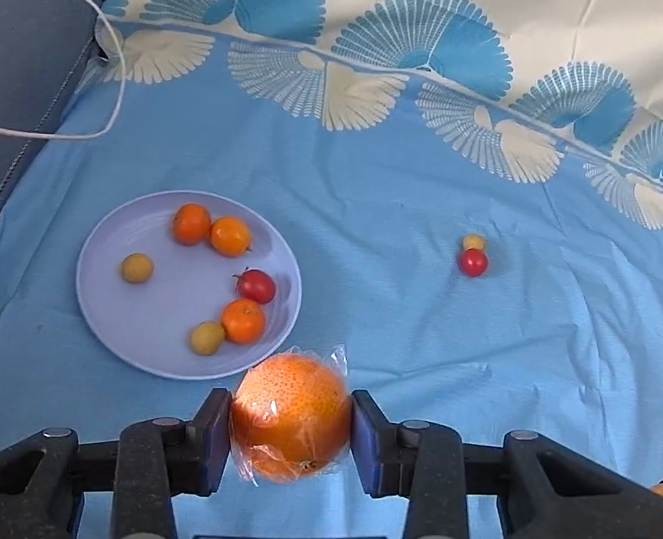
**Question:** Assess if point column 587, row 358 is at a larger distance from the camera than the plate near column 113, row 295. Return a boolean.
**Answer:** True

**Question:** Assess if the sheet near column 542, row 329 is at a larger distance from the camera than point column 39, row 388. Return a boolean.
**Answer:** True

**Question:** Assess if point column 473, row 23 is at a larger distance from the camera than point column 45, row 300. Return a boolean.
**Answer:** True

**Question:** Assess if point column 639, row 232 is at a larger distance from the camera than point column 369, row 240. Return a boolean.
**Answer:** True

